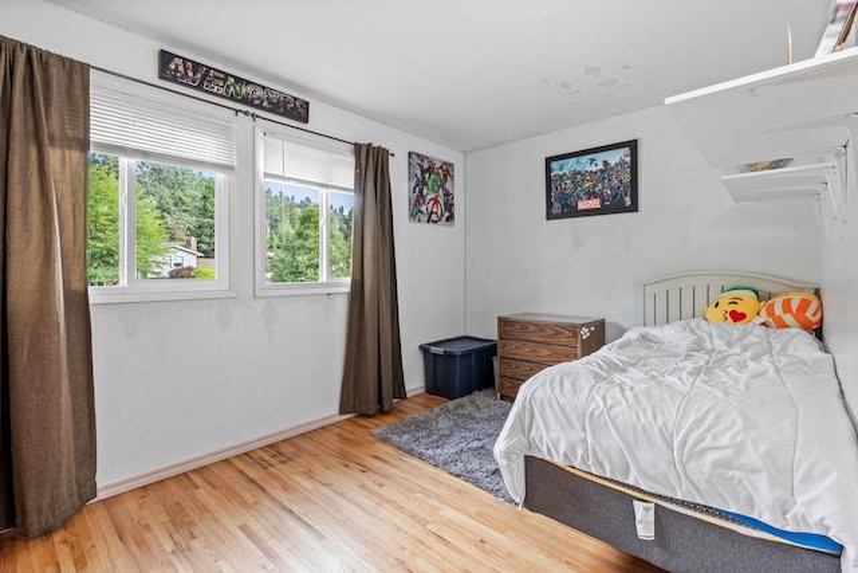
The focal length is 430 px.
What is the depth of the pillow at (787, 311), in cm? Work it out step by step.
Edge pixels: (760, 309), (822, 315)
Physical span ≈ 36.8 cm
Span in pixels = √((822 − 760)² + (315 − 309)²) = 62 px
Depth = focal length × physical span / span in pixels = 430 × 36.8 / 62 = 255.2 cm
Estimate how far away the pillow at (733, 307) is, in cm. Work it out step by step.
Edge pixels: (705, 306), (762, 306)
Physical span ≈ 36.4 cm
Span in pixels = 762 − 705 = 57 px
Depth = focal length × physical span / span in pixels = 430 × 36.4 / 57 = 274.6 cm
